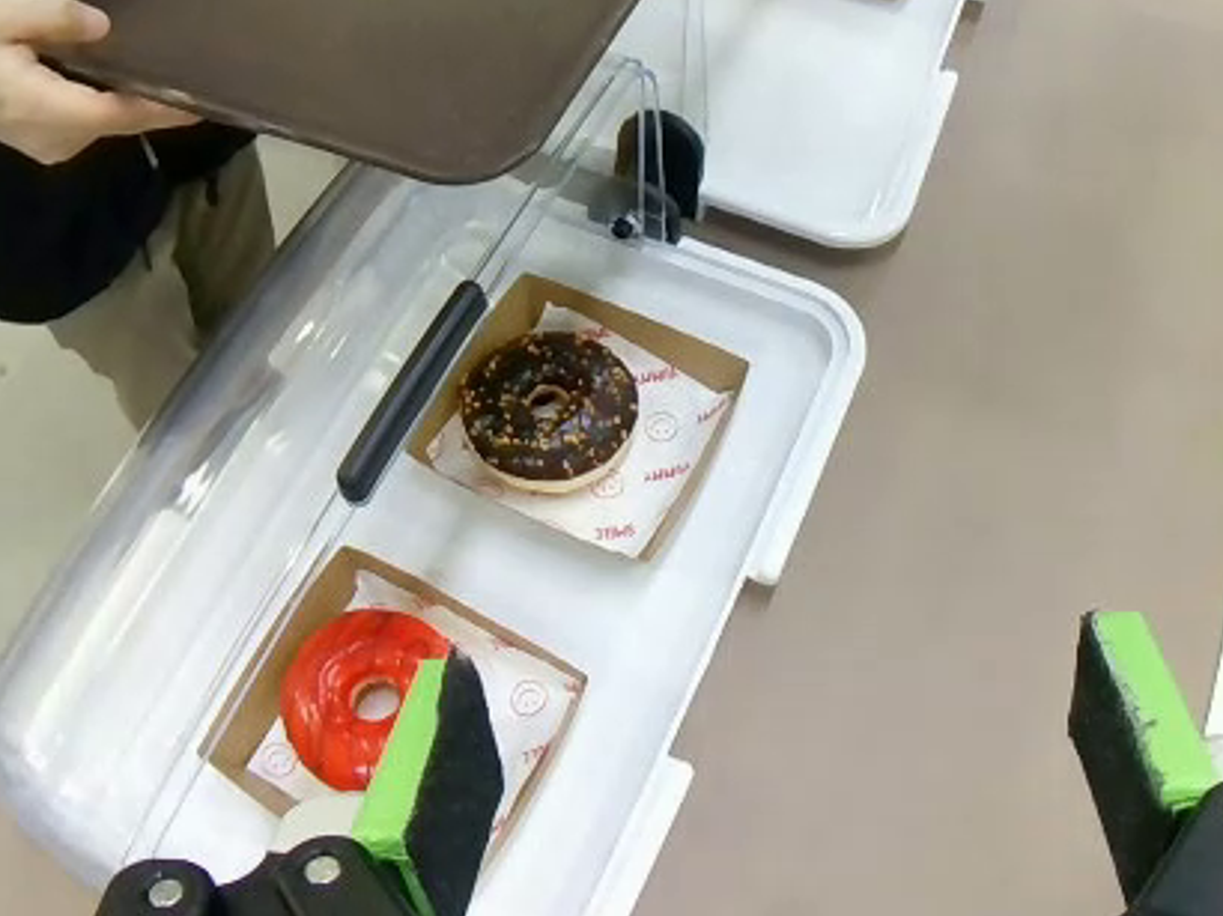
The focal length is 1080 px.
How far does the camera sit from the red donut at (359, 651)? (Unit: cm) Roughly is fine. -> From where the picture was taken, the red donut at (359, 651) is about 48 centimeters away.
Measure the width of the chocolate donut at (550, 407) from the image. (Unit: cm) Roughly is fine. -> Edge to edge, the chocolate donut at (550, 407) spans 9 centimeters.
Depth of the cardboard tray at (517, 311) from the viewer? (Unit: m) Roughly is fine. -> In camera coordinates, the cardboard tray at (517, 311) has a depth of 0.60 meters.
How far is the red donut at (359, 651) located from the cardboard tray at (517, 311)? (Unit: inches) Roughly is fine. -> Taking depth into account, the red donut at (359, 651) and the cardboard tray at (517, 311) are 8 inches apart.
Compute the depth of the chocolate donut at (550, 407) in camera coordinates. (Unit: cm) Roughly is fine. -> The chocolate donut at (550, 407) is at a depth of 56 centimeters.
